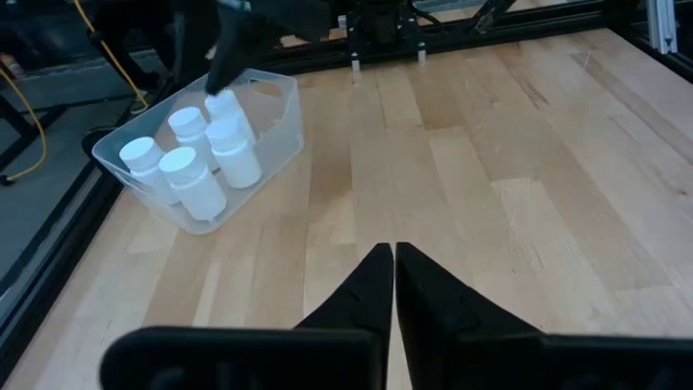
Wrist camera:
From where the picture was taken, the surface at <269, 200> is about 0.376 metres away.
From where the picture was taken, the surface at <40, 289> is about 0.320 metres away.
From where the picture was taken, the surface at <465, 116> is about 0.432 metres away.
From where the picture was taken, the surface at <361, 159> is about 0.402 metres away.
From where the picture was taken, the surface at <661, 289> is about 0.253 metres away.
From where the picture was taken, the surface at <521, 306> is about 0.259 metres away.
